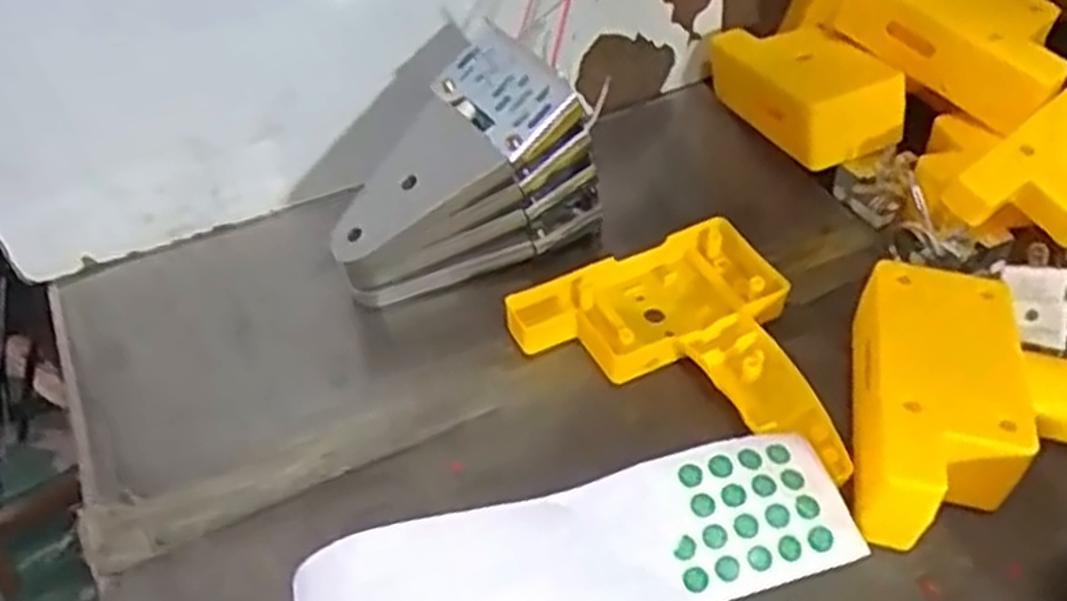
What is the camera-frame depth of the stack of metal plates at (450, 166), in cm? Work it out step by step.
Opposite edges: (542, 60), (363, 304)
Actual size parallel to the image plane ≈ 15.5 cm
Apparent size = √((542 - 363)² + (304 - 60)²) = 303 px
Focal length ≈ 930 px
Depth = focal length × actual size / apparent size = 930 × 15.5 / 303 = 47.6 cm
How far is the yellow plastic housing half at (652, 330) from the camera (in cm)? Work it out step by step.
Opposite edges: (504, 310), (850, 455)
Actual size parallel to the image plane ≈ 17.3 cm
Apparent size = √((850 - 504)² + (455 - 310)²) = 375 px
Depth = focal length × actual size / apparent size = 930 × 17.3 / 375 = 42.9 cm
